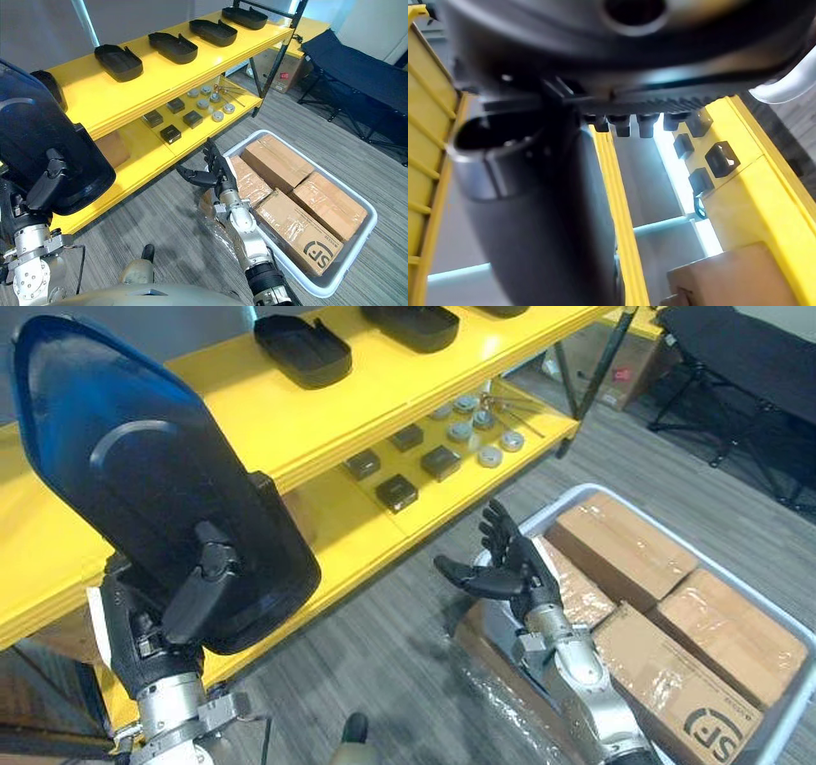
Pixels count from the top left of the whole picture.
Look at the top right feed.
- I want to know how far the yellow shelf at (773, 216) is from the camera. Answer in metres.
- 0.588 m
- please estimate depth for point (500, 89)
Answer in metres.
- 0.055 m
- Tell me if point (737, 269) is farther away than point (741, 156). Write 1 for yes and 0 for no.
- 0
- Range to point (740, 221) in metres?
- 0.722 m
